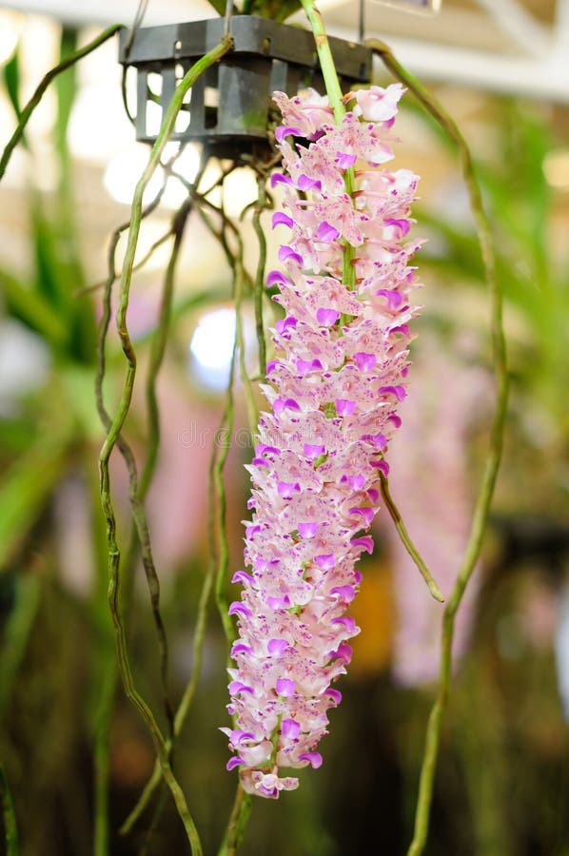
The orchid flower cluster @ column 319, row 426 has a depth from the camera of 21.3in.
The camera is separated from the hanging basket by 23.6in.
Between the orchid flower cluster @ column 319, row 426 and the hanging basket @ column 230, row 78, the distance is 6.3in.
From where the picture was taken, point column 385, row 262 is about 21.7in away.
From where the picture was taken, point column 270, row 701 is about 21.6in away.
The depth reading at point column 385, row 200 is 21.7in.
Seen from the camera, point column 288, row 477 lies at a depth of 21.3in.
